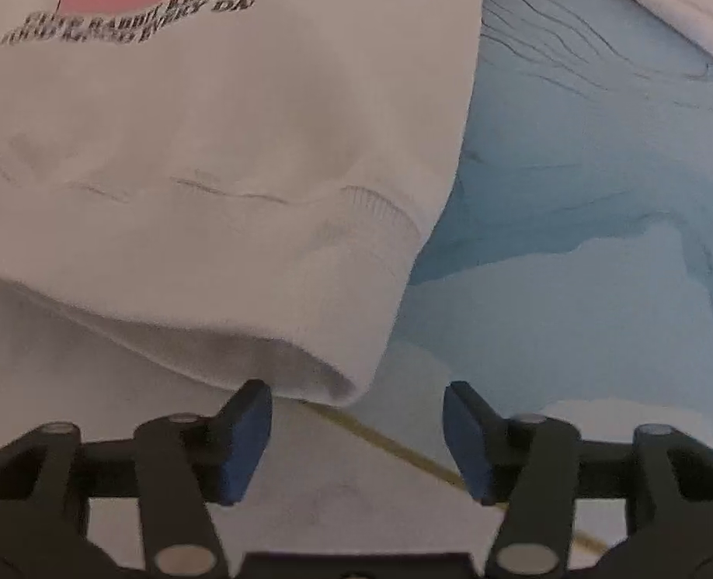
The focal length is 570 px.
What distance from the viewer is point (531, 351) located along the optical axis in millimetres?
181

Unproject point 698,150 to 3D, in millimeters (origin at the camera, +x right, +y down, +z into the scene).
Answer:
(147, -58, 211)

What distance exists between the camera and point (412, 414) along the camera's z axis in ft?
0.58

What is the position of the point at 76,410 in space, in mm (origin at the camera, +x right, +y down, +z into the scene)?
(-101, 45, 189)

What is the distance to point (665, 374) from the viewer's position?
0.17 meters

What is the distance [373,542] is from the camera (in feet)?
0.52

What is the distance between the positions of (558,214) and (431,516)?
117 mm

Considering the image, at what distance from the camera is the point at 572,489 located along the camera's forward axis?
0.243ft

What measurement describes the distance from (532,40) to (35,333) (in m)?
0.26

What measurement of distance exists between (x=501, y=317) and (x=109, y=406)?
13.9cm

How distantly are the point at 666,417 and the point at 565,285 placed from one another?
0.06 metres

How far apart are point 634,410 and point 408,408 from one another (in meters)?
0.07

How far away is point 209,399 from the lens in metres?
0.18

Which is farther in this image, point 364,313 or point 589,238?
point 589,238

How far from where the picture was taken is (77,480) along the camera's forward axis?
8.0 centimetres

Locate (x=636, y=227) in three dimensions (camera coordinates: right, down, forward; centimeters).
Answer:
(10.5, -2.2, 19.7)

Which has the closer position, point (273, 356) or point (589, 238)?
point (273, 356)

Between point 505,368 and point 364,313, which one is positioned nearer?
point 364,313

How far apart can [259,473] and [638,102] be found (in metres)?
0.22

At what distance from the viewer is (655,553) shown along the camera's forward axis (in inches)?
2.22

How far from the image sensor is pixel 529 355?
0.593 feet

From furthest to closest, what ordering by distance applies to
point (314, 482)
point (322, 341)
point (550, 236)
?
point (550, 236)
point (314, 482)
point (322, 341)

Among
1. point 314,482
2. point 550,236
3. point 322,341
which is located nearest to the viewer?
point 322,341
